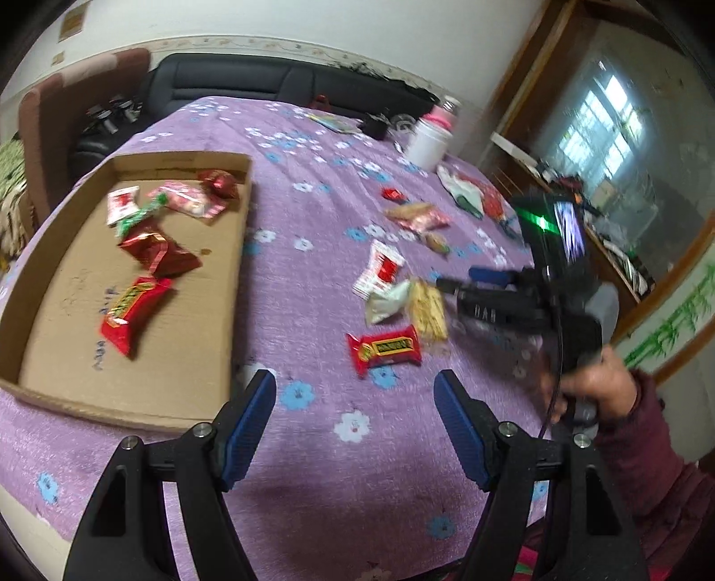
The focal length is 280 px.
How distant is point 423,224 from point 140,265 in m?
0.340

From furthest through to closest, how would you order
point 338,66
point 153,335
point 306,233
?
point 338,66 → point 306,233 → point 153,335

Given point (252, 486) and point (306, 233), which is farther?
point (306, 233)

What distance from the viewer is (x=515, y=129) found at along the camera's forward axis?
1.184 m

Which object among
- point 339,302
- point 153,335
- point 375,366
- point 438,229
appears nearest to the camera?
point 153,335

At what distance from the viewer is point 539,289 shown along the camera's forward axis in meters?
0.164

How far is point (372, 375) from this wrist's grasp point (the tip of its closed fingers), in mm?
81

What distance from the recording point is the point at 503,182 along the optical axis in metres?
1.229

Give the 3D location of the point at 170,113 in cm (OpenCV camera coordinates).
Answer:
(-98.5, -99.3, 95.7)

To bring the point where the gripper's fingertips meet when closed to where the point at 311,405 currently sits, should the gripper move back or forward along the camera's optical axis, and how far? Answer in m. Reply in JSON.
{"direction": "forward", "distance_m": 0.045}

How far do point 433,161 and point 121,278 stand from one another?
1.980ft

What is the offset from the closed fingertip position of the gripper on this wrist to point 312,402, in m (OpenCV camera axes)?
(-0.029, 0.035, 0.046)

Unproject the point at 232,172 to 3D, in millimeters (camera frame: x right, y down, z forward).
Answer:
(-153, -159, 292)

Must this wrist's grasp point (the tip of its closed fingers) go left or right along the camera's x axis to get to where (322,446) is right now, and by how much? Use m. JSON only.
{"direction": "left", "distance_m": 0.021}

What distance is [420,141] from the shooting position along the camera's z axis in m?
0.518

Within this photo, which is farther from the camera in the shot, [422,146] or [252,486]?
[422,146]

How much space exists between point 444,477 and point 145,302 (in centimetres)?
25.2

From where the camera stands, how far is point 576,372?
0.161m

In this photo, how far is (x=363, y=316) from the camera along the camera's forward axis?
242 mm

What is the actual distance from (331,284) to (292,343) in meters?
0.075

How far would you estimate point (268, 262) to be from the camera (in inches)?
9.58

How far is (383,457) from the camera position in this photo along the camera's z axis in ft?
0.544

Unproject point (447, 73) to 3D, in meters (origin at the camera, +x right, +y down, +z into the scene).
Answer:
(0.621, -1.528, 1.310)

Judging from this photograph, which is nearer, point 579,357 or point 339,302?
point 579,357

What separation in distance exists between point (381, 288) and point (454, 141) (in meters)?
1.866

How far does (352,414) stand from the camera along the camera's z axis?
0.181 m

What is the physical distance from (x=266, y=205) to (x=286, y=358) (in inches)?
7.59
